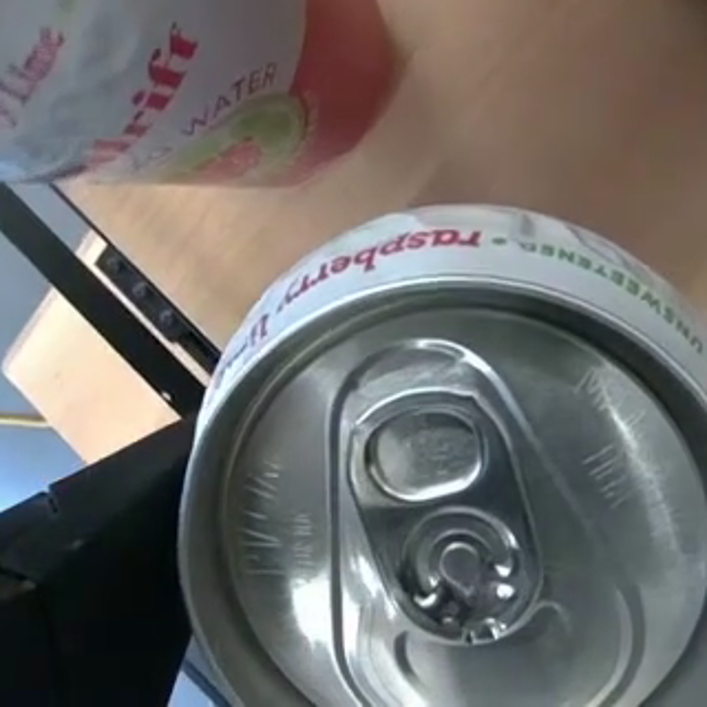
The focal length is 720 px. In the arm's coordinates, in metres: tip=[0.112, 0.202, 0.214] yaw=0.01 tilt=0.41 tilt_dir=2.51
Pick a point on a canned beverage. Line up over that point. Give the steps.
Canned beverage: pixel (473, 529)
Where the gripper would land: (472, 440)
Error right in the picture: about 0.008 m
Error up in the picture: about -0.001 m
Picture right, in the arm's axes = (cos(yaw), sin(yaw)) = (cos(0.01), sin(0.01)) = (1.000, 0.010)
Picture up, in the arm's axes = (-sin(yaw), cos(yaw)) = (-0.010, 1.000)
Move = error right * picture right + error up * picture up = 0.008 * (1.000, 0.010) + (-0.001) * (-0.010, 1.000) = (0.008, -0.001) m
New position = tip + move = (0.112, 0.202) + (0.008, -0.001) = (0.120, 0.201) m
Distance to move = sqrt(0.008^2 + (-0.001)^2) = 0.008 m
Lined up already (within 0.02 m)? 0.008 < 0.02, so yes
